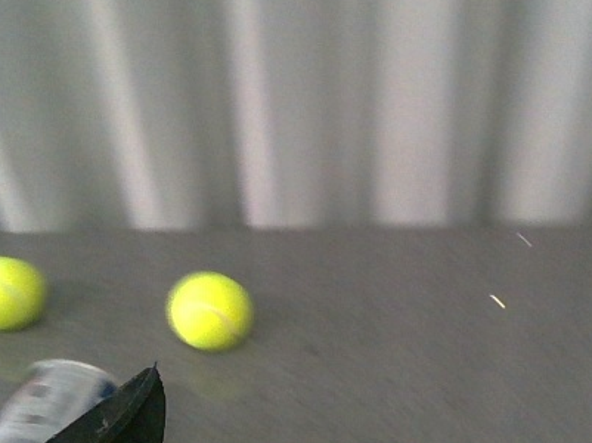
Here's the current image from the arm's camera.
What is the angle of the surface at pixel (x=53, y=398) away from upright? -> 79 deg
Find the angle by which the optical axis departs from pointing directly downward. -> 62 deg
